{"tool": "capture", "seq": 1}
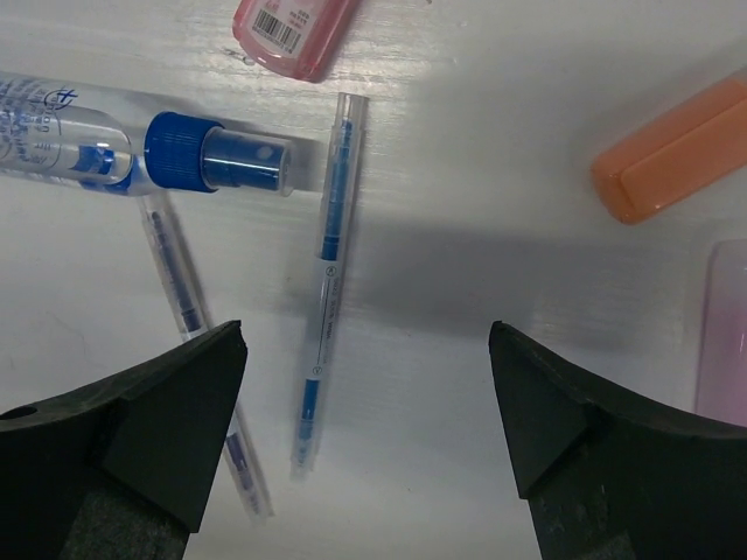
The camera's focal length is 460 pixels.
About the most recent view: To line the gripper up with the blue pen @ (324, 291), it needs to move 16 mm left.
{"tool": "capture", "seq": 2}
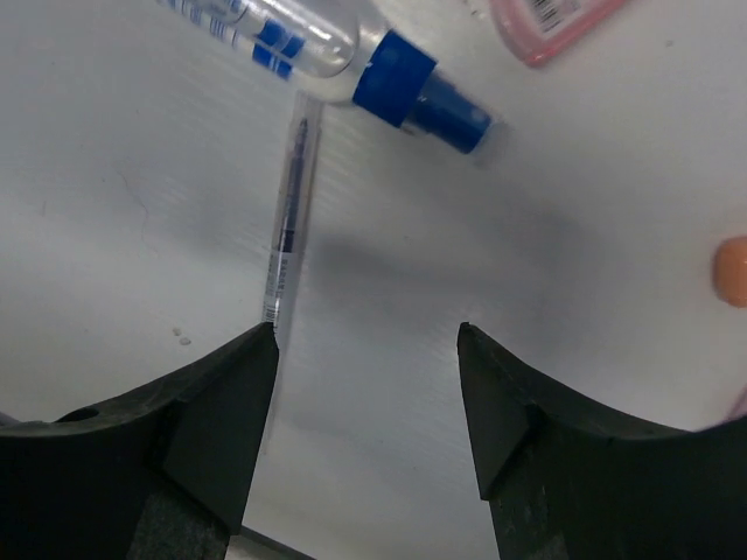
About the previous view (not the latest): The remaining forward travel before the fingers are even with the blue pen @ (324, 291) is 21 mm.
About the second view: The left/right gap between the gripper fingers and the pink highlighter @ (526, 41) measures 46 mm right.
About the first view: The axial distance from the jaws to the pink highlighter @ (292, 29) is 52 mm.
